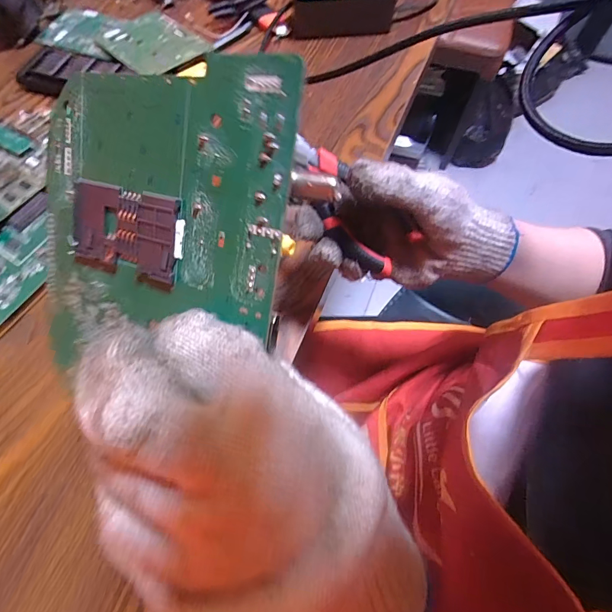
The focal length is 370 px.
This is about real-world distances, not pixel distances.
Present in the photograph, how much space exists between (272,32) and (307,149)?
0.339m

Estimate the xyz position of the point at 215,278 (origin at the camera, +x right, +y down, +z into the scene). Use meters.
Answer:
(-0.032, -0.010, 0.131)

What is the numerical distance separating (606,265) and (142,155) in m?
0.369

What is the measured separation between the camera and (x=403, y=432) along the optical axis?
1.366ft

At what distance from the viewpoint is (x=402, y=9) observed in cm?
46.9

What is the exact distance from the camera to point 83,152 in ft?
0.483

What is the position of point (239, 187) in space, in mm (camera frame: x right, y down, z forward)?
(-22, -39, 120)

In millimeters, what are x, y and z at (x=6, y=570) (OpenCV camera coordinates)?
(-195, 172, 245)

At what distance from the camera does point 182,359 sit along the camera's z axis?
4.47 inches

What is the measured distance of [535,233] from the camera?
0.318m

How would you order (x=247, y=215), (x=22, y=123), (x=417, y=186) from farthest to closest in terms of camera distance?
(x=22, y=123), (x=417, y=186), (x=247, y=215)

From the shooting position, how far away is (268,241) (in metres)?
0.119

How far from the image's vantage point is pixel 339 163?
0.818 ft

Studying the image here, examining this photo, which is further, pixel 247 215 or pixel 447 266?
pixel 447 266

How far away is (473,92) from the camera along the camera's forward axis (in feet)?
3.419

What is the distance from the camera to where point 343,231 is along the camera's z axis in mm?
256

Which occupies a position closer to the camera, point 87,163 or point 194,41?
point 87,163

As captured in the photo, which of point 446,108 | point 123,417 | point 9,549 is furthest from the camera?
point 446,108

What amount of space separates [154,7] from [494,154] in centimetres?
115.5

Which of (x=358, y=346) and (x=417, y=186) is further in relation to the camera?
(x=358, y=346)

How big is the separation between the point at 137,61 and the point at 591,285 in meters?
0.538

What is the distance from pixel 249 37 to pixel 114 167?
1.483 feet

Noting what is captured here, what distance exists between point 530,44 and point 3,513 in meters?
1.622
